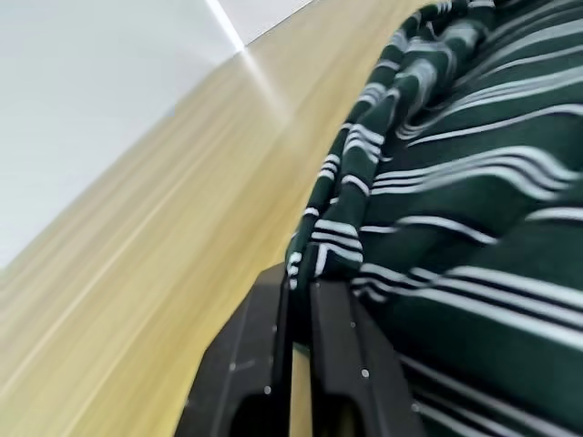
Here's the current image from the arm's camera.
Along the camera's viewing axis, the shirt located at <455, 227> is 9 centimeters out.
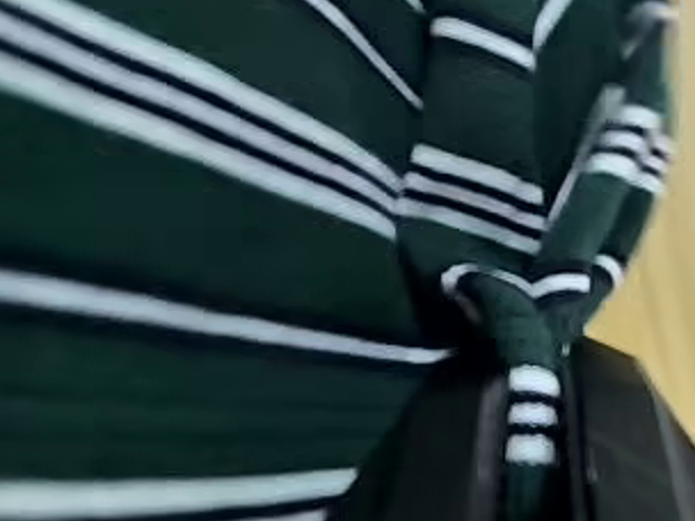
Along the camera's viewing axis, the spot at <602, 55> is 11 centimeters out.
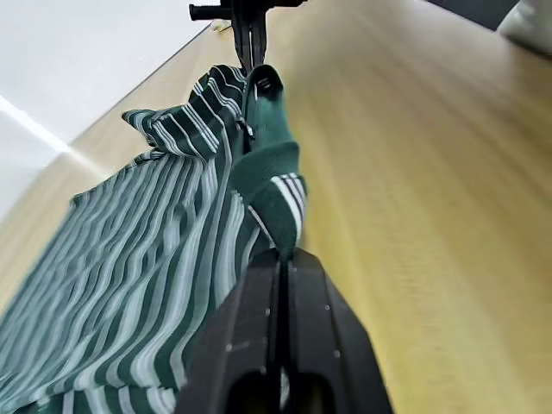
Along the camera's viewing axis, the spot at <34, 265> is 37 centimeters out.
